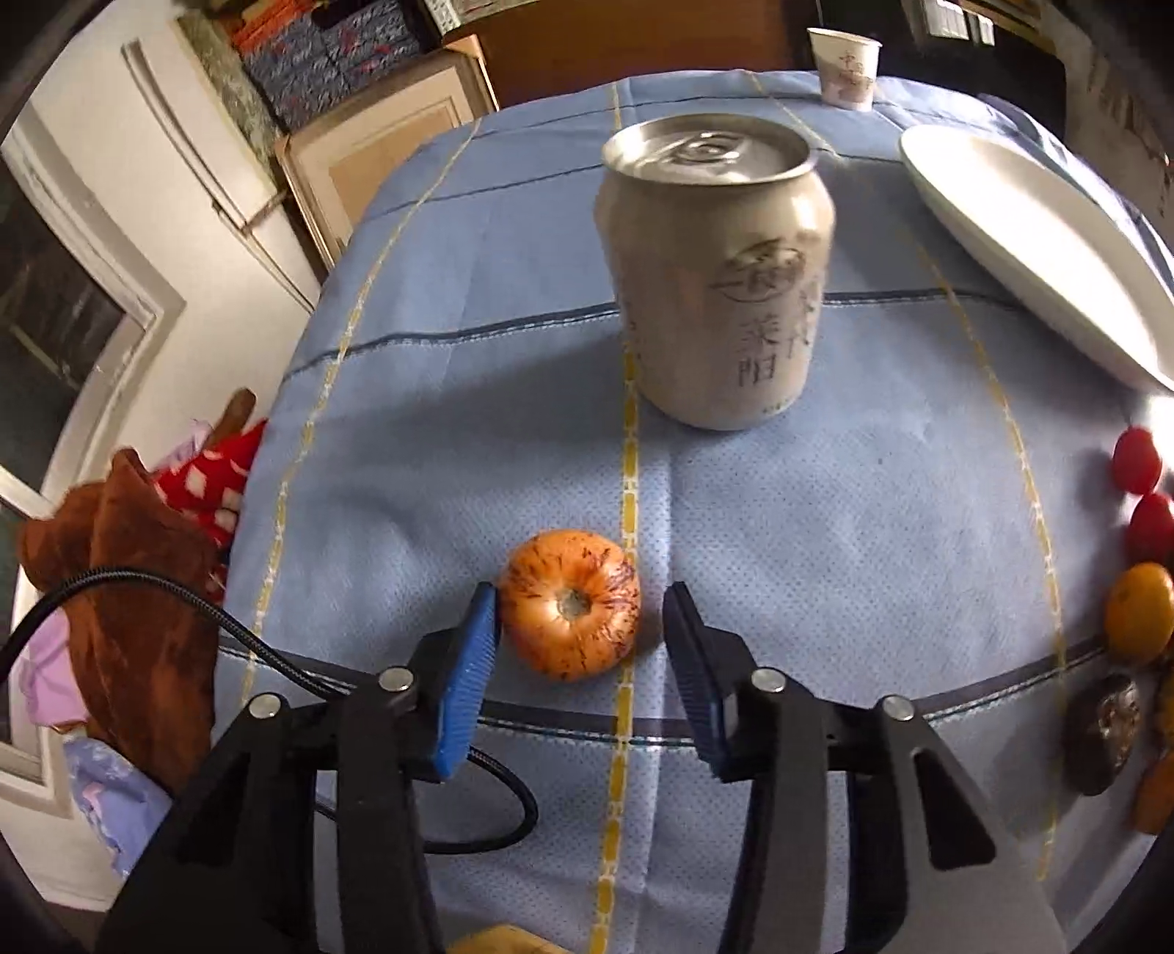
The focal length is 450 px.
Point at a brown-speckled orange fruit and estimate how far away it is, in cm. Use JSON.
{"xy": [569, 588], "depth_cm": 11.5}
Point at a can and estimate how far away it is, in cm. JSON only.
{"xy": [715, 213], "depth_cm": 7.9}
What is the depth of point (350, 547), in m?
0.162
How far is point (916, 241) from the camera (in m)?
0.164
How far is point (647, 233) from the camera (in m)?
0.089
